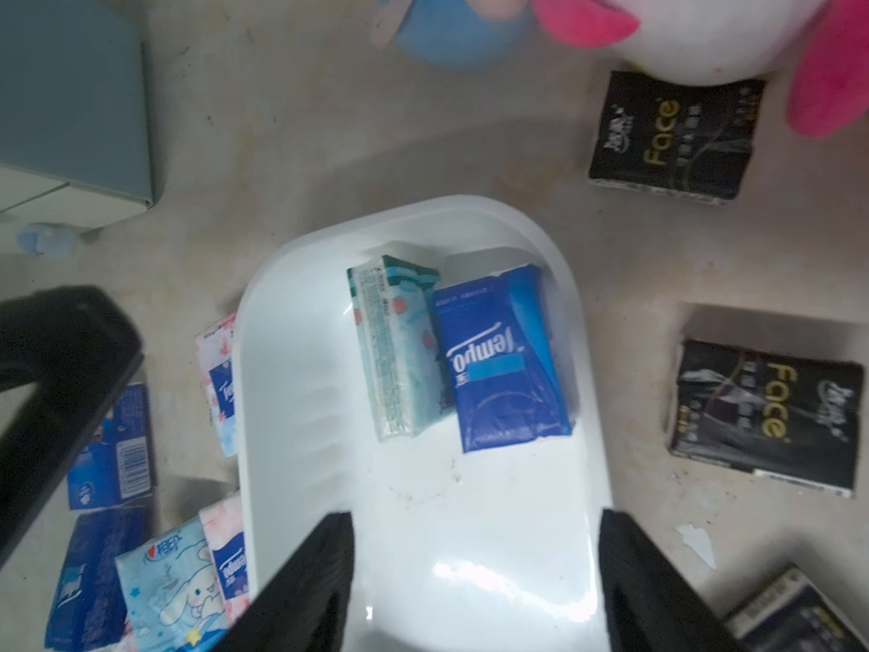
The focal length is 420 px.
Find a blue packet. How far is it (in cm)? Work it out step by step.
Pixel: (512, 409)
Opposite edges: (449, 369), (550, 349)
Span in the image = √((550 - 449)² + (369 - 349)²) = 103 px
Physical span ≈ 4.5 cm
Distance from the camera = focal length × physical span / span in the image = 420 × 4.5 / 103 = 18.3 cm
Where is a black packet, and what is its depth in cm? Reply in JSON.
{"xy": [674, 133], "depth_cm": 17.6}
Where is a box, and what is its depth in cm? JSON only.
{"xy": [109, 476], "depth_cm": 27.7}
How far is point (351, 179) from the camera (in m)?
0.256
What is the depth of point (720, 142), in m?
0.171
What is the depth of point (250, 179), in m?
0.283
